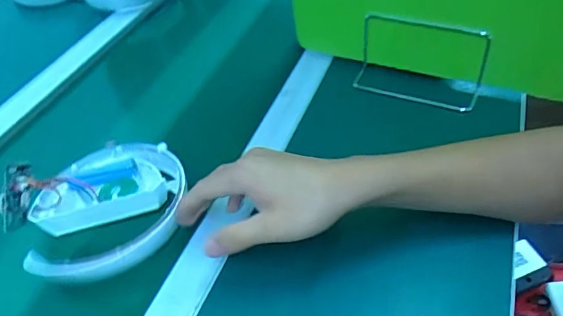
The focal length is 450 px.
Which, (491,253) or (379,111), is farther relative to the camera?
(379,111)

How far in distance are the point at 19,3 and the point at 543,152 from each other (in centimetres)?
86.9

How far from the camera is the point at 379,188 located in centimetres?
35.1

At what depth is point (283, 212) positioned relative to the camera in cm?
34.2

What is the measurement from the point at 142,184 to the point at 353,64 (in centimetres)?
31.1

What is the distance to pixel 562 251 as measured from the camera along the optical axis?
2.211 ft

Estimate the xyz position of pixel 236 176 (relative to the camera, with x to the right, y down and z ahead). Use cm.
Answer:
(-3.4, 1.4, 34.7)

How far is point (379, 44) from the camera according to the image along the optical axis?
511 millimetres

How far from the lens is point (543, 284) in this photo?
633mm

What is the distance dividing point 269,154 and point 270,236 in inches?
2.56

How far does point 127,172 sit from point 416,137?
0.368 meters

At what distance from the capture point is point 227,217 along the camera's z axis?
42.5cm

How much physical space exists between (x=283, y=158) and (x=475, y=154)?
6.45 inches

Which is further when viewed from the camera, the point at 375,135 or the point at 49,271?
the point at 375,135

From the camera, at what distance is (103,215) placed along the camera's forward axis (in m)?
0.464

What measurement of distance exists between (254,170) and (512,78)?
0.339 metres

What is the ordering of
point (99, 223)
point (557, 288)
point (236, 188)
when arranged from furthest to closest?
point (557, 288) > point (99, 223) > point (236, 188)

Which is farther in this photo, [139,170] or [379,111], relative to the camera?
[379,111]

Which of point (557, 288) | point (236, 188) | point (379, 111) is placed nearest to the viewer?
point (236, 188)

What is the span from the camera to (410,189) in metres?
0.357

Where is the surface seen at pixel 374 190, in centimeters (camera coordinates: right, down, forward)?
(7.5, 2.6, 34.9)

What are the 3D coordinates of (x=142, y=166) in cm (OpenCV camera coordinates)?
(-14.2, 0.9, 47.4)

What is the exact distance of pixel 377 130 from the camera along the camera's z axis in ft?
1.965
